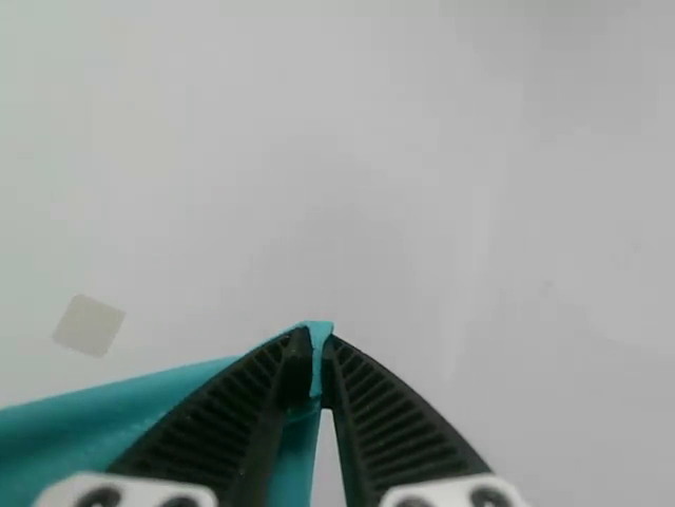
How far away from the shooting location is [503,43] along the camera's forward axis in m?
0.439

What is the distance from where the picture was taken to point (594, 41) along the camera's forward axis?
448 mm

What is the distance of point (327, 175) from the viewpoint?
0.358 metres

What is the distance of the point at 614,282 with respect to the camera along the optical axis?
398 mm

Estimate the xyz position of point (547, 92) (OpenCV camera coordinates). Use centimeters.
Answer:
(18.5, -14.9, 44.1)

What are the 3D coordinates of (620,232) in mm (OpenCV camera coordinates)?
(233, -18, 408)

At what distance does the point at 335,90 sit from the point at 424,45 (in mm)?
100

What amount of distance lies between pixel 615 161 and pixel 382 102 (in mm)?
215

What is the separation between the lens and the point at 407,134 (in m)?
0.392

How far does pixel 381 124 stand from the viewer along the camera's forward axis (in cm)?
38.5

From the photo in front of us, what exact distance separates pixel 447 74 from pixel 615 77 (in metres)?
0.159

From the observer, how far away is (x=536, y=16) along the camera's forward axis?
1.483 ft

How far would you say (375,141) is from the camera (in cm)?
38.0

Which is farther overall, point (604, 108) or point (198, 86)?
point (604, 108)

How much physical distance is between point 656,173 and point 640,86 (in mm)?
85

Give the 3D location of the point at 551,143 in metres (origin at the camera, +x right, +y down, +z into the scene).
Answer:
(0.184, -0.100, 0.432)

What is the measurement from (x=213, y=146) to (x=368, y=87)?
0.138 meters

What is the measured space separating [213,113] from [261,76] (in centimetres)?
4.9

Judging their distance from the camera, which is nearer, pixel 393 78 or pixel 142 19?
pixel 142 19

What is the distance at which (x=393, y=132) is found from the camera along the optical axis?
1.274 feet
